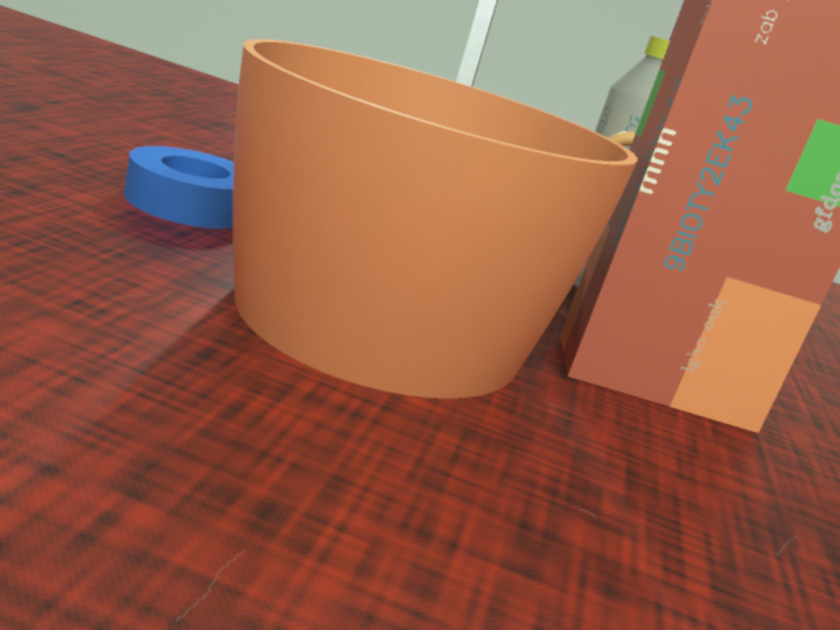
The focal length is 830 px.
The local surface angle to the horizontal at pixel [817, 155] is 90°.
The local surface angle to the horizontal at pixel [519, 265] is 82°.
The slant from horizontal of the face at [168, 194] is 90°.
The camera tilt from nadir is 69°.
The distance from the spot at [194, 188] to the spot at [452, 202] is 16.8 centimeters.
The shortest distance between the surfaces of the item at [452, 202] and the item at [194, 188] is 3.8 centimeters.
